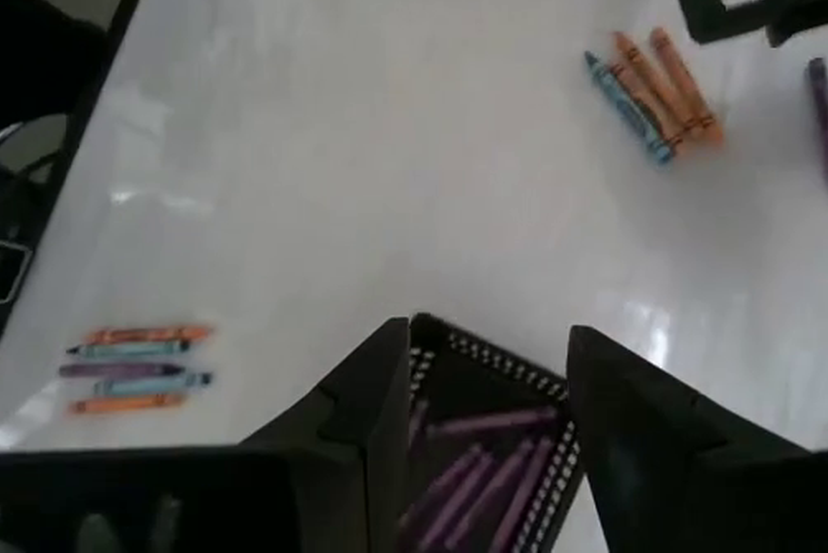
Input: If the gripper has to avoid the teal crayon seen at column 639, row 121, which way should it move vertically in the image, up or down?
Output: down
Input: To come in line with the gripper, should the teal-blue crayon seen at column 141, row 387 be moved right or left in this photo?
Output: right
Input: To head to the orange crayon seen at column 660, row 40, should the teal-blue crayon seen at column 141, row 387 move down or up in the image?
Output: up
